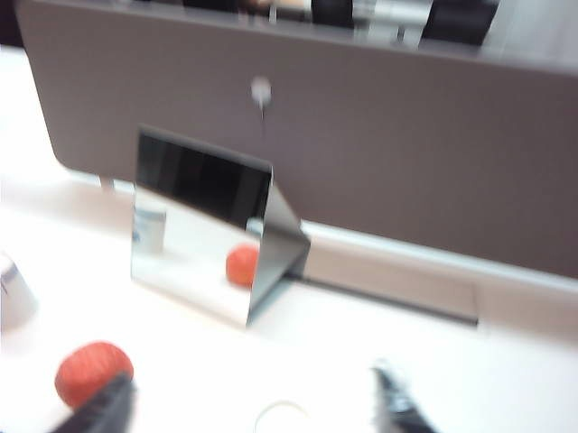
Say the depth of the point at x=448, y=133.
roughly 22.7 in
Given 60 in, is the point at x=68, y=71 nearer the camera than that? Write 1 for yes and 0 for no.
1
For this image, determine the depth of the point at x=29, y=365.
roughly 18.9 in
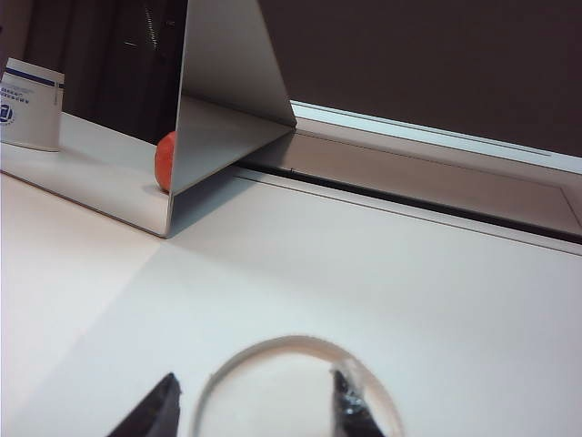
Say the depth of the point at x=278, y=266.
roughly 10.8 in
Given 7 in, is the point at x=335, y=50 nearer the camera than that? Write 1 for yes and 0 for no.
0
For this image, determine the depth of the point at x=415, y=132.
roughly 17.9 in
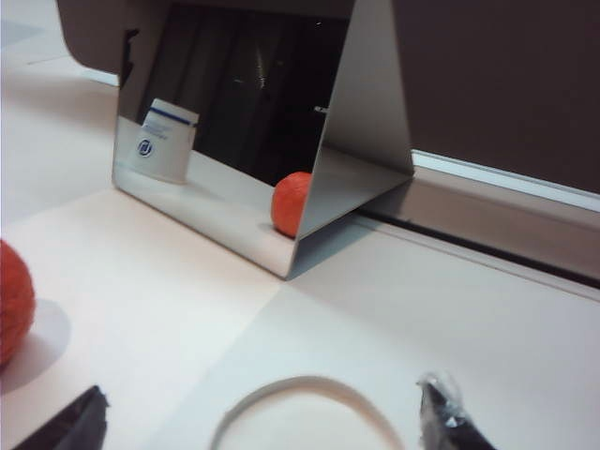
Say the depth of the point at x=574, y=55.
roughly 14.4 in
Given 28 in, is the point at x=264, y=172 nearer the camera than that? Write 1 for yes and 0 for no.
1
For this image, determine the depth of the point at x=438, y=97.
roughly 16.9 in
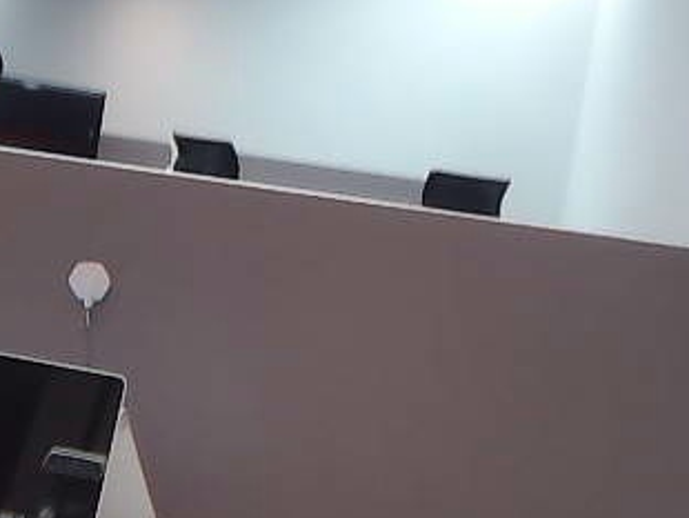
Say the depth of the point at x=76, y=327.
roughly 31.1 in
Given 400 in, is the point at x=105, y=90 nearer the camera than that? Write 1 for yes and 0 for no.
1
For this image, determine the depth of the point at x=263, y=36.
roughly 170.7 in
